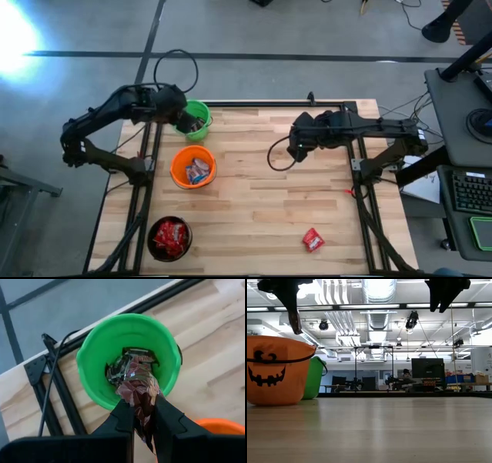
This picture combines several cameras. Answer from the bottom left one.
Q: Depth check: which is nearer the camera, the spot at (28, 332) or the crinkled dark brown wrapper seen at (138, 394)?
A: crinkled dark brown wrapper seen at (138, 394)
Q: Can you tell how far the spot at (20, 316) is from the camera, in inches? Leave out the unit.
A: 60.6
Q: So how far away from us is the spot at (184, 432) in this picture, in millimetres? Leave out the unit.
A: 60
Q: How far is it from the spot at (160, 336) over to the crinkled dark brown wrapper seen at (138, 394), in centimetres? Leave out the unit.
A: 21.6
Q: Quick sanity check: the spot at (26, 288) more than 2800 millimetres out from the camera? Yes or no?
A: no
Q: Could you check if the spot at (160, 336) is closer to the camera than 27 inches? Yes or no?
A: yes
